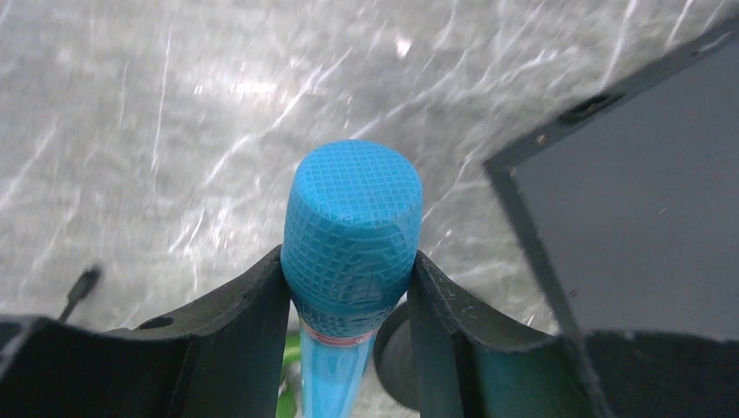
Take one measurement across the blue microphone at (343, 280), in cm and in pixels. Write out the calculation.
Real size ~ 3.9 cm
Opposite edges: (283, 272), (406, 289)
Size in pixels = sqrt((406 - 283)**2 + (289 - 272)**2) = 124 px
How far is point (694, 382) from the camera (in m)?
0.03
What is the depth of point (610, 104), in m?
0.22
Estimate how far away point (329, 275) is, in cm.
10.4
